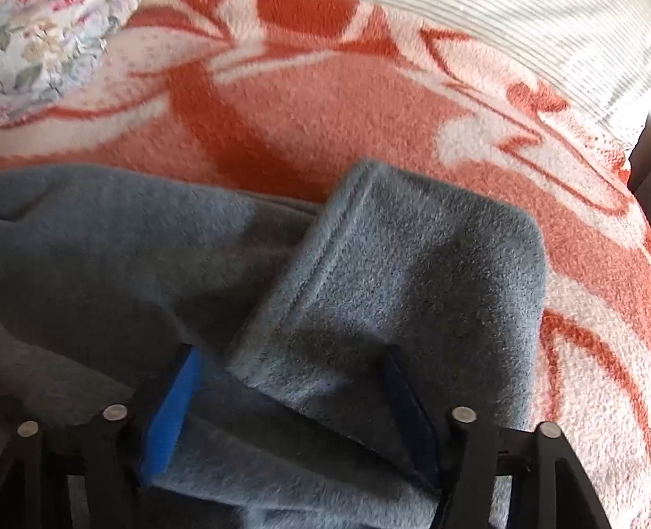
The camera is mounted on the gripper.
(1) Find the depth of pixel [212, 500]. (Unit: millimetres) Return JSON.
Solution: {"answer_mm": 80}
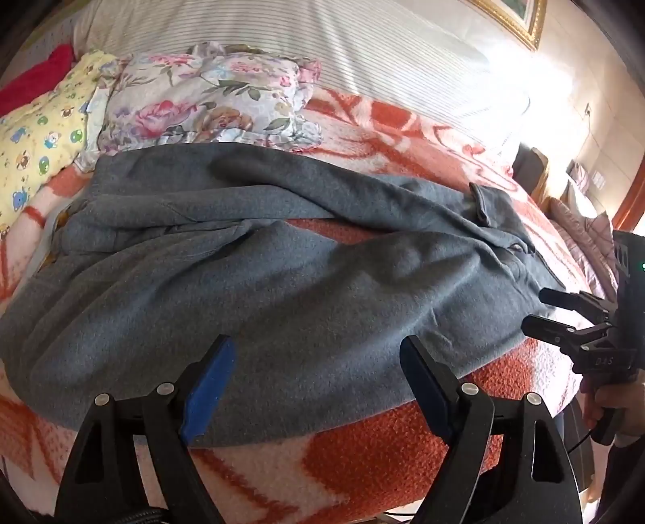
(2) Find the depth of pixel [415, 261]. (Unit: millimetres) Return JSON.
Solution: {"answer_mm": 242}
